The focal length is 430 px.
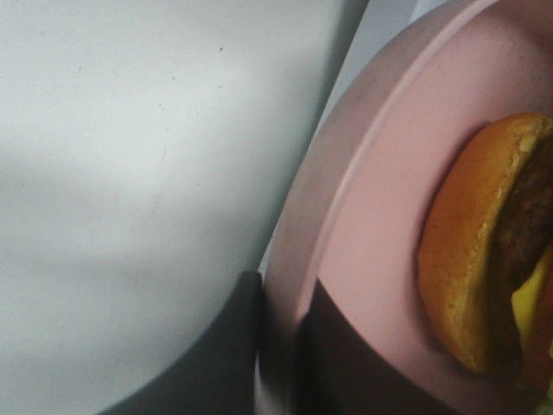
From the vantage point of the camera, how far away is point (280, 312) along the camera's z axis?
0.096m

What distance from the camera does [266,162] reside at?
194 millimetres

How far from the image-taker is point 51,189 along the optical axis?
0.143 metres

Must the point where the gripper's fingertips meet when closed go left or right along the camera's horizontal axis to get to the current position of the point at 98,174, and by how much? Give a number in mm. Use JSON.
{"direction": "left", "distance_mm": 62}

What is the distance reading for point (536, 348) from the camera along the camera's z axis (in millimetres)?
138

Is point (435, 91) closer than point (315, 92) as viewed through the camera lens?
Yes

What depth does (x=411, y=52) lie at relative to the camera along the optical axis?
3.86 inches

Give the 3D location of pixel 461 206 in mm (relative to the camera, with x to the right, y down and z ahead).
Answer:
(65, 5, 154)

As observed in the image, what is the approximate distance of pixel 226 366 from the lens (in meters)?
0.073

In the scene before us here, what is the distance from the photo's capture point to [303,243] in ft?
0.311

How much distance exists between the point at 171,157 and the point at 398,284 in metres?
0.097

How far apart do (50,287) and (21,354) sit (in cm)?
2.4

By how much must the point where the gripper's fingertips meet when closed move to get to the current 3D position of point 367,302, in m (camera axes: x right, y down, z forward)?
(0.030, 0.006, 0.026)

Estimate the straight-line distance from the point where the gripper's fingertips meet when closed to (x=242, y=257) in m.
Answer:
0.081

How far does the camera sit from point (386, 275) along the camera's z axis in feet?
0.493

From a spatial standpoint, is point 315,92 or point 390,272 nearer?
point 390,272

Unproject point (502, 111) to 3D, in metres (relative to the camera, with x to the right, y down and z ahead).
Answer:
(0.082, -0.029, 0.159)

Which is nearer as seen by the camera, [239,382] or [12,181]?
[239,382]

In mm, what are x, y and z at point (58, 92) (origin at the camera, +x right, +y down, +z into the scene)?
(-69, -31, 138)

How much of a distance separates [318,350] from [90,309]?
11.2 cm

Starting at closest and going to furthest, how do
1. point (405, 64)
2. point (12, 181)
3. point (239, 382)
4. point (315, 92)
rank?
point (239, 382) < point (405, 64) < point (12, 181) < point (315, 92)

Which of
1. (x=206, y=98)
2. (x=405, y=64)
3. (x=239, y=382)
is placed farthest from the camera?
(x=206, y=98)

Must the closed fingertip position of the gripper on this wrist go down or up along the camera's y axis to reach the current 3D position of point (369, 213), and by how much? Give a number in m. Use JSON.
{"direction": "up", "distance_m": 0.024}

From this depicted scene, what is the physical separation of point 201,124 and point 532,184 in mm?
120

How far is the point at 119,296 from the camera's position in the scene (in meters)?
0.166

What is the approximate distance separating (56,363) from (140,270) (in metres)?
0.042

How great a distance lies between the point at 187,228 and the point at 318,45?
0.100 m
